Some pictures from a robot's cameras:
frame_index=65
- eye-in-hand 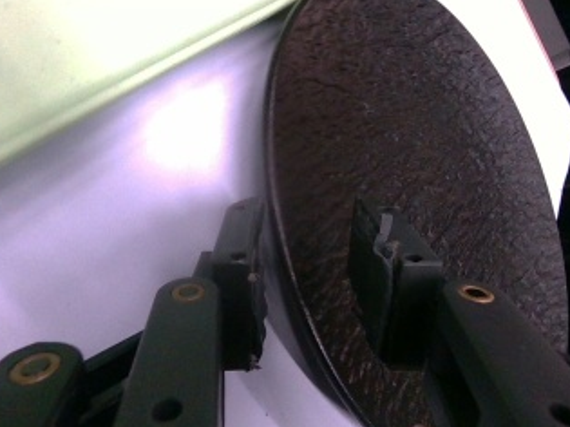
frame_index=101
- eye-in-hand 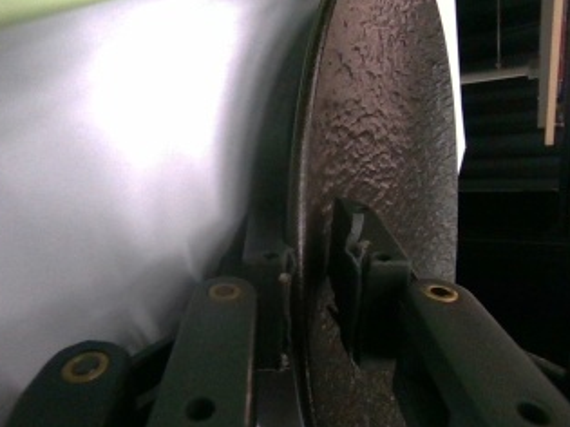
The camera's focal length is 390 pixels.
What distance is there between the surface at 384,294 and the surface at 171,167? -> ~2.0 inches
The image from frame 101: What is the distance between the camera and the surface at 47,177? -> ~2.4 inches
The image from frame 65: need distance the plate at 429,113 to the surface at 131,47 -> ~5.6 inches
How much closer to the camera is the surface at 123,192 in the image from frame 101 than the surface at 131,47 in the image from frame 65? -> 1.2 inches
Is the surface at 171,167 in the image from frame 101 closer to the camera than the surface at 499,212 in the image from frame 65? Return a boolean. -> True
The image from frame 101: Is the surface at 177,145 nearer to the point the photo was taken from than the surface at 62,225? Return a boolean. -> False
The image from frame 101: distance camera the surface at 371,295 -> ~3.1 inches
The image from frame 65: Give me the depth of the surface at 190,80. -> ~4.7 inches
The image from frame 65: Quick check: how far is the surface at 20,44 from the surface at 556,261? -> ~10.6 inches
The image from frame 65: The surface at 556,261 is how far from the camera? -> ~9.1 inches
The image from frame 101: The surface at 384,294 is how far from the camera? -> ~3.1 inches
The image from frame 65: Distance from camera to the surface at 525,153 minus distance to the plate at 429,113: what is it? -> ~1.8 inches
